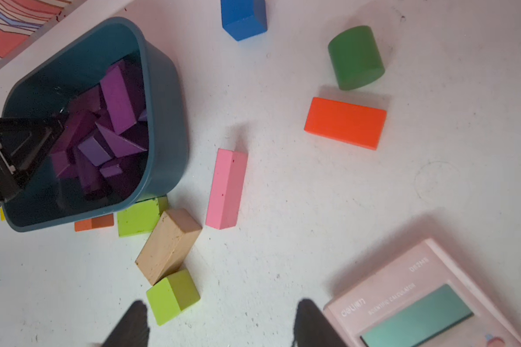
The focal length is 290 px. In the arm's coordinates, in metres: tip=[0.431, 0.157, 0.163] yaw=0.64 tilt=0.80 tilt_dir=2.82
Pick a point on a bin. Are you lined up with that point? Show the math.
Bin: pixel (167, 123)
Going straight down, the gripper lands at: (322, 252)
Offset right in the picture ≈ -0.123 m
Offset up in the picture ≈ 0.099 m
Picture right, in the arm's axes = (cos(yaw), sin(yaw)) = (cos(0.64), sin(0.64)) = (0.802, 0.597)
Picture up, in the arm's axes = (-sin(yaw), cos(yaw)) = (-0.597, 0.802)
Move = offset right × picture right + offset up × picture up = -0.123 × (0.802, 0.597) + 0.099 × (-0.597, 0.802) = (-0.158, 0.006) m
New position = tip + move = (0.431, 0.157) + (-0.158, 0.006) = (0.273, 0.163) m
Length of the move = √((-0.158)² + 0.006²) = 0.158 m
Lined up (within 0.02 m)? 0.158 ≥ 0.02, so no
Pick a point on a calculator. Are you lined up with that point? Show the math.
Calculator: pixel (427, 323)
Going straight down, the gripper lands at: (322, 252)
Offset right in the picture ≈ 0.062 m
Offset up in the picture ≈ -0.030 m
Picture right, in the arm's axes = (cos(yaw), sin(yaw)) = (cos(0.64), sin(0.64)) = (0.802, 0.597)
Picture up, in the arm's axes = (-sin(yaw), cos(yaw)) = (-0.597, 0.802)
Move = offset right × picture right + offset up × picture up = 0.062 × (0.802, 0.597) + (-0.030) × (-0.597, 0.802) = (0.068, 0.013) m
New position = tip + move = (0.431, 0.157) + (0.068, 0.013) = (0.499, 0.170) m
Length of the move = √(0.068² + 0.013²) = 0.069 m
Lined up (within 0.02 m)? 0.069 ≥ 0.02, so no
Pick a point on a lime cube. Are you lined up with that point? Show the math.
Lime cube: pixel (172, 296)
Going straight down, the gripper lands at: (322, 252)
Offset right in the picture ≈ -0.121 m
Offset up in the picture ≈ -0.041 m
Picture right, in the arm's axes = (cos(yaw), sin(yaw)) = (cos(0.64), sin(0.64)) = (0.802, 0.597)
Picture up, in the arm's axes = (-sin(yaw), cos(yaw)) = (-0.597, 0.802)
Move = offset right × picture right + offset up × picture up = -0.121 × (0.802, 0.597) + (-0.041) × (-0.597, 0.802) = (-0.073, -0.105) m
New position = tip + move = (0.431, 0.157) + (-0.073, -0.105) = (0.358, 0.052) m
Length of the move = √((-0.073)² + (-0.105)²) = 0.128 m
Lined up (within 0.02 m)? 0.128 ≥ 0.02, so no
